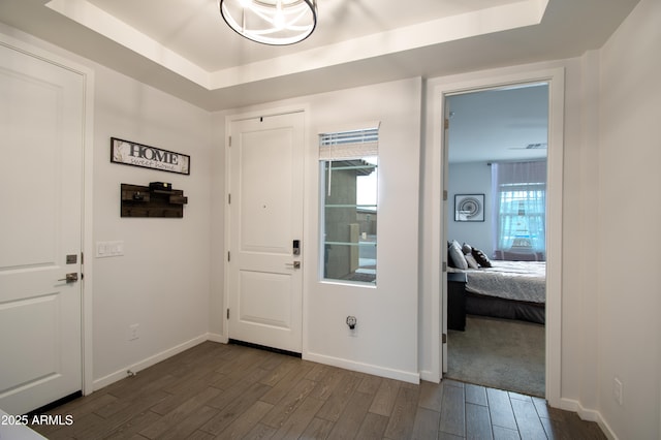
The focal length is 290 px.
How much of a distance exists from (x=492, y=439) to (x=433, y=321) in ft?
2.71

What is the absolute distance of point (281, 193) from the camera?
2957mm

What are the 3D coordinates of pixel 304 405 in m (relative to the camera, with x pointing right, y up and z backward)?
(-0.19, -1.35, -2.14)

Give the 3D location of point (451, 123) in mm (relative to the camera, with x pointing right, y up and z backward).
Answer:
(1764, 1404, -4285)

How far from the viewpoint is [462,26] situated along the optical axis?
1.94 metres

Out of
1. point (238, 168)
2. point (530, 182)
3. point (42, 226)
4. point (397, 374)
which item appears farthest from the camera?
point (530, 182)

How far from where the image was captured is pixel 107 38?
1.98m

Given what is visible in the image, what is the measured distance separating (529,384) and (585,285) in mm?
979

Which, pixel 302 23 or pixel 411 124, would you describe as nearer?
pixel 302 23

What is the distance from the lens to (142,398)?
7.17 feet

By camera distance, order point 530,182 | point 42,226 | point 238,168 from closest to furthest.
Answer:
point 42,226 < point 238,168 < point 530,182

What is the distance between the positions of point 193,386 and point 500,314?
3.83 metres

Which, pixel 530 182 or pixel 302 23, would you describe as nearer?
pixel 302 23

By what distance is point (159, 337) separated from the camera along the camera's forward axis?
9.06 ft

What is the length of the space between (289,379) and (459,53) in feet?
9.40

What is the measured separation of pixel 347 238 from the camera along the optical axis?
2.76m

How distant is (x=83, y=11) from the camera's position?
184 cm

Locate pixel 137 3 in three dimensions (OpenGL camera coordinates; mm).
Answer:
(-1222, 1373, -1870)

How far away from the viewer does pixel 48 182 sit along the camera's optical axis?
2016 millimetres

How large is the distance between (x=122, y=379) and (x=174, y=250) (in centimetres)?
113

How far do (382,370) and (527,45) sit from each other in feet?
8.78

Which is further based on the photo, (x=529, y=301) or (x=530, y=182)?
(x=530, y=182)

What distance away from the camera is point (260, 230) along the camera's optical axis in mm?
3055
